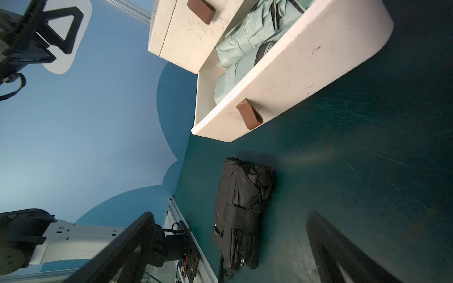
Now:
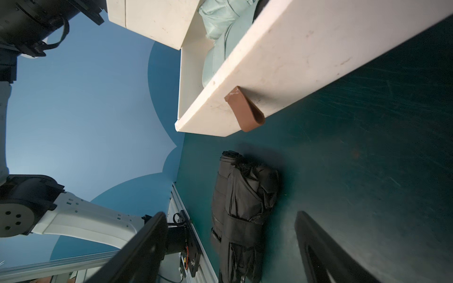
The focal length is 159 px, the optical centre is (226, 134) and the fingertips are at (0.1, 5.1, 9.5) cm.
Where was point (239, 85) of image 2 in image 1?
[247, 98]
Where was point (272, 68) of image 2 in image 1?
[268, 88]
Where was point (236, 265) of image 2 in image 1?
[237, 248]
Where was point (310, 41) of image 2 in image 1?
[289, 74]
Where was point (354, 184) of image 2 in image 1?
[326, 172]
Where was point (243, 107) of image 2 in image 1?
[249, 112]
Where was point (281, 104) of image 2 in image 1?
[273, 113]
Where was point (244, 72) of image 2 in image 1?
[251, 89]
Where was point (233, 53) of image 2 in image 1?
[245, 76]
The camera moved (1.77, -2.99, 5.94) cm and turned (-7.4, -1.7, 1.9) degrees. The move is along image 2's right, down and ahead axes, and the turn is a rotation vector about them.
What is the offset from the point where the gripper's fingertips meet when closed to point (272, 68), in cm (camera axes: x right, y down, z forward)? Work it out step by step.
In image 1: (268, 88)
Lens distortion: small
With the camera's turn undone = (268, 88) rotated by (7.4, 1.7, -1.9) degrees = (273, 63)
Disparity in y = 63 - 68 = -5 px, too small to triangulate
Estimated depth: about 11.8 cm
Right of the camera: about 3.4 cm
Down from the camera: about -4.6 cm
From the fingertips = (right, down, depth) - fingertips = (3.4, -4.6, 11.8) - (0.1, 5.1, 9.5) = (3.3, -9.7, 2.3) cm
Would closing now pinch that exact spot? no
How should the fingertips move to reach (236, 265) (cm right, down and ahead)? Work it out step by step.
In image 1: (237, 248)
Lens distortion: small
With the camera's turn undone = (237, 248) rotated by (7.4, 1.7, -1.9) degrees = (244, 219)
Disparity in y = 219 - 265 = -46 px
Pixels from centre = 219 - 134 = 85 px
Depth = (focal length * move down - pixels from centre * move ahead) / disparity = (159 * (-2.99) - 85 * 5.94) / (-46) = (-475.41 - 504.9) / (-46) = -980.31 / (-46) = 21.3 cm
Right of the camera: about 1.3 cm
Down from the camera: about 16.4 cm
From the fingertips = (right, down, depth) - fingertips = (1.3, 16.4, 21.3) - (0.1, 5.1, 9.5) = (1.2, 11.3, 11.8) cm
Would closing now pinch that exact spot? no
